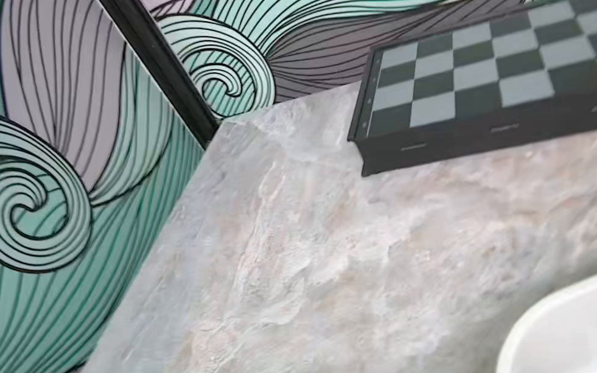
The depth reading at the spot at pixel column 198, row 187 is 53.2 cm.
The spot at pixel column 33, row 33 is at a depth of 49.3 cm.
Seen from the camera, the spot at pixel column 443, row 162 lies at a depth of 36.3 cm.
